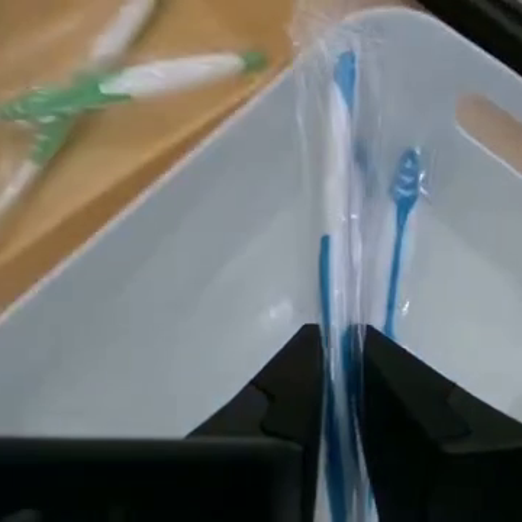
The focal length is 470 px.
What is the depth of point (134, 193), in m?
0.169
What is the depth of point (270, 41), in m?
0.203
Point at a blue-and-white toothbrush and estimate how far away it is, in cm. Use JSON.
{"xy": [406, 183], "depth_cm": 20.5}
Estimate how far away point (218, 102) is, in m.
0.208
